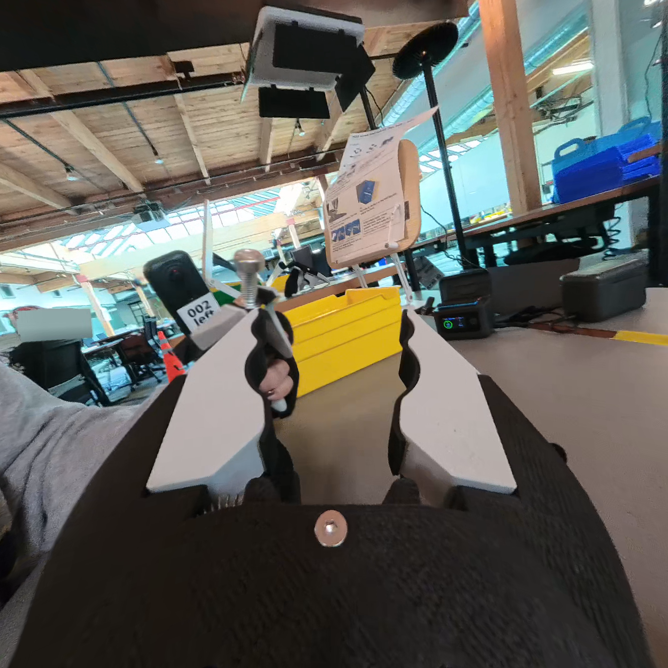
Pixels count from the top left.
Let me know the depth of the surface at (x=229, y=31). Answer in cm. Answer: 196.2
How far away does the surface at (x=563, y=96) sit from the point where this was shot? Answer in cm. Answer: 367.0
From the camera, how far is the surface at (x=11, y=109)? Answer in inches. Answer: 103.2
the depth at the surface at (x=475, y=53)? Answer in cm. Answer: 360.3
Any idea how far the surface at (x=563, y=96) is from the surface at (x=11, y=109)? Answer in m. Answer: 6.190
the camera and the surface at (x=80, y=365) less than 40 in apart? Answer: no
